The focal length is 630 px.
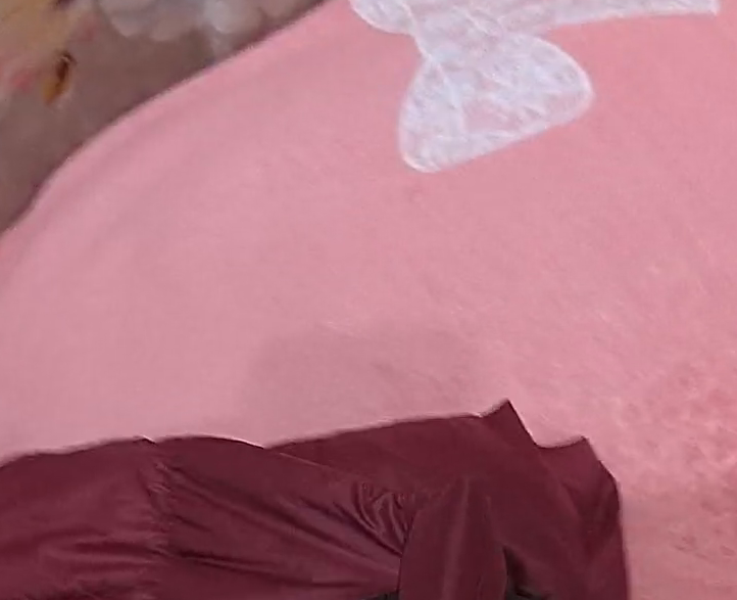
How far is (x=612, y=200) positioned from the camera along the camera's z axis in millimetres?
249

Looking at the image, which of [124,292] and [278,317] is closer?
[278,317]

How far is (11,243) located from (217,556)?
0.547 meters

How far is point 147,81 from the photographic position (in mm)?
530

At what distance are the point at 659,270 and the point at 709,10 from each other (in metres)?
0.193

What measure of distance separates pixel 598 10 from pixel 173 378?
319 millimetres

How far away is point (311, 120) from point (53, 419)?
9.99 inches

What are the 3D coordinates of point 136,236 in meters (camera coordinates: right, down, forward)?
(-0.162, -0.047, 0.421)

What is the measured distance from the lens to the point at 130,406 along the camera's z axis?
0.335m

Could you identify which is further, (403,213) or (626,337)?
(403,213)

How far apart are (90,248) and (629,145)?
1.233 feet

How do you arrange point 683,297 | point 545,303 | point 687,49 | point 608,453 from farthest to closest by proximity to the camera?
point 687,49
point 545,303
point 683,297
point 608,453

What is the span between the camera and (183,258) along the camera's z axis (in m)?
0.378

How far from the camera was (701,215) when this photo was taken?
8.76 inches

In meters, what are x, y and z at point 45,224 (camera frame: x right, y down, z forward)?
(-0.289, -0.075, 0.513)

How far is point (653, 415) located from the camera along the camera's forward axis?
184 millimetres

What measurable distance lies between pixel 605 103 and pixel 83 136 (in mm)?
465

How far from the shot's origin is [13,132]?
0.500 meters

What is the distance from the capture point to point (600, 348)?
21.0cm

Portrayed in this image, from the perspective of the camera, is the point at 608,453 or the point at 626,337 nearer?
the point at 608,453

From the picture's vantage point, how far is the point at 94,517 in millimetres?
145

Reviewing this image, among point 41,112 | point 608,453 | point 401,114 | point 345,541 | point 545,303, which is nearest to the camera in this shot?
point 345,541

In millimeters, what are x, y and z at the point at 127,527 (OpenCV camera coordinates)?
(-60, 53, 140)
